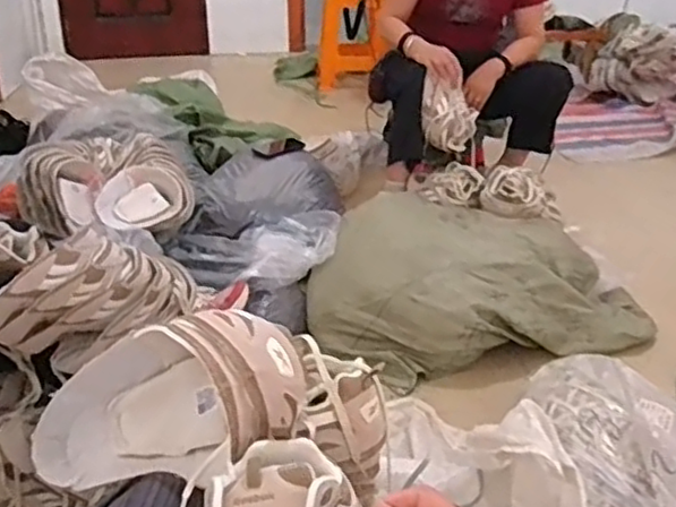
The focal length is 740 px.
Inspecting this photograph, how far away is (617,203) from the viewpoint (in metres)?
2.143

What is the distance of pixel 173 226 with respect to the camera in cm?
173.4

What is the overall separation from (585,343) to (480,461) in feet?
1.594

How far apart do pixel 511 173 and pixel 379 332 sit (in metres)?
0.578

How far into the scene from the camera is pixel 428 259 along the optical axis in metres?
1.565

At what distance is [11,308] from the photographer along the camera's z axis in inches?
39.00

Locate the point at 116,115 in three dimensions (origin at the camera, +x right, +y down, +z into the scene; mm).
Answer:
(-676, -420, 2217)

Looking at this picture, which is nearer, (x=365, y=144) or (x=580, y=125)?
(x=365, y=144)

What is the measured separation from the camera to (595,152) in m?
2.572

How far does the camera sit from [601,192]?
2.211 meters

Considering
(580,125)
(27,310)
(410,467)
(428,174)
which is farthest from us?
(580,125)

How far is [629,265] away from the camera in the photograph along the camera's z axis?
1.755 metres

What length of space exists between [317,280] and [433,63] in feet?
2.207

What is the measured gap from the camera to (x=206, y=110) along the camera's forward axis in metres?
2.553

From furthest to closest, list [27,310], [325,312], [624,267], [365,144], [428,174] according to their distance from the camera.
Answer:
1. [365,144]
2. [428,174]
3. [624,267]
4. [325,312]
5. [27,310]

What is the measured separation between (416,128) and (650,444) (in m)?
1.050

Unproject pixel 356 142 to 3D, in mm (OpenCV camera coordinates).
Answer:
(58, -361, 2390)

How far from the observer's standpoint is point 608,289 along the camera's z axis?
1681 millimetres

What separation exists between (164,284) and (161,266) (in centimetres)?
4.2

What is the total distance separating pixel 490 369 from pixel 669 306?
1.501 feet

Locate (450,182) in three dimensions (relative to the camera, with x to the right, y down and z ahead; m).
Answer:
(0.290, -0.184, 1.931)

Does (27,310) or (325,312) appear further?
(325,312)
